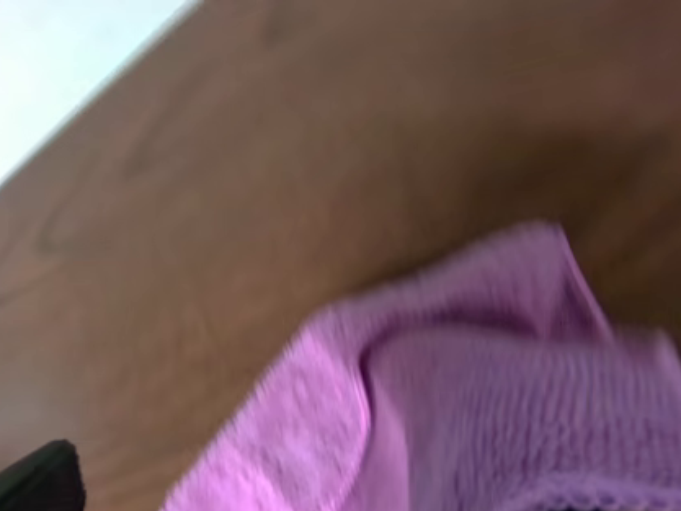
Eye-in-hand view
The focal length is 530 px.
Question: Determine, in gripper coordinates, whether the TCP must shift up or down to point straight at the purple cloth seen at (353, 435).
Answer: The gripper should go down.

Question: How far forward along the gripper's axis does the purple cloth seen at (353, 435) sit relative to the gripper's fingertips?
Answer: 11.1 cm forward.

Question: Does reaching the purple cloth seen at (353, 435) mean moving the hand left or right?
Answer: I'd say right.

